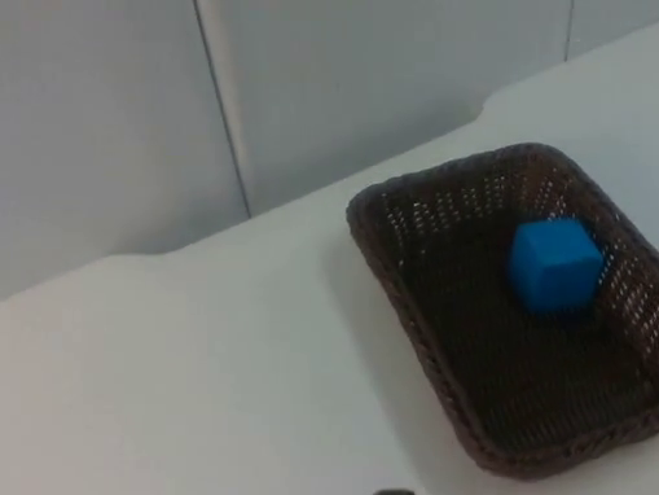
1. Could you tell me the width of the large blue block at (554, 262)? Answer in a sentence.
A gripper closing on the large blue block at (554, 262) needs an opening of about 75 millimetres.
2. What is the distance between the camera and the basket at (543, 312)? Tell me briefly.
The scene depth at the basket at (543, 312) is 603 millimetres.
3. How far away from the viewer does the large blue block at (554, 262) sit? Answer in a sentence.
The camera sees the large blue block at (554, 262) at a depth of 568 millimetres.
